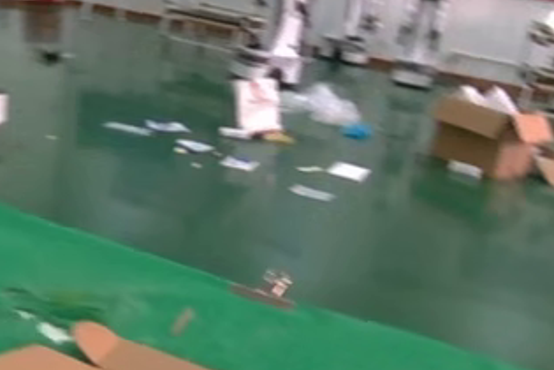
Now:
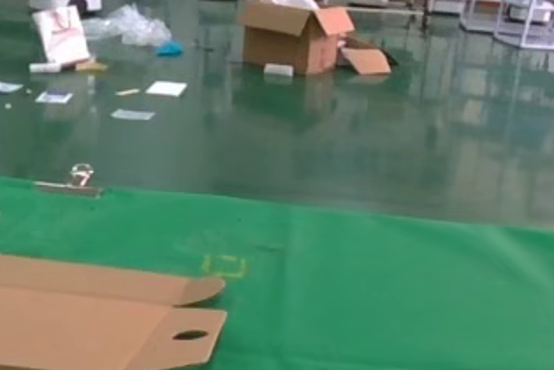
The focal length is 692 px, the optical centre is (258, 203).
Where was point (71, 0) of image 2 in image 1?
[270, 72]
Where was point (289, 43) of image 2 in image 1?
[480, 143]
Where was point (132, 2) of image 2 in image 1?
[327, 80]
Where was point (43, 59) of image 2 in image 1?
[234, 124]
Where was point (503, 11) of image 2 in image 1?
out of view
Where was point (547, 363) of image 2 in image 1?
out of view
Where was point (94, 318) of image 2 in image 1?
out of view
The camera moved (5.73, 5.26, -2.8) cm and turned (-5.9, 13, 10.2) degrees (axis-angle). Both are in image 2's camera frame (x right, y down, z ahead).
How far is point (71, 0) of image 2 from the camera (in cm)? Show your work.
In image 1: (270, 72)
Lens distortion: small
With the camera's turn undone = (270, 72) rotated by (5.9, -13, -10.2) degrees = (78, 6)
Parallax in x = 78 - 71 = 7 px, too small to triangulate
Depth by eye ~ 480.9 cm
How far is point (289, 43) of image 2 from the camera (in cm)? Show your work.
In image 1: (480, 143)
Lens distortion: small
With the camera's turn undone = (480, 143) rotated by (5.9, -13, -10.2) degrees = (299, 51)
Parallax in x = 299 - 289 = 10 px
Pixels from centre = 299 - 258 = 41 px
Depth = (focal length * move right - pixels from centre * move ahead) / parallax = (692 * 5.73 - 41 * (-2.8)) / 10 = (3965.16 - (-114.8)) / 10 = 4079.96 / 10 = 408.0 cm
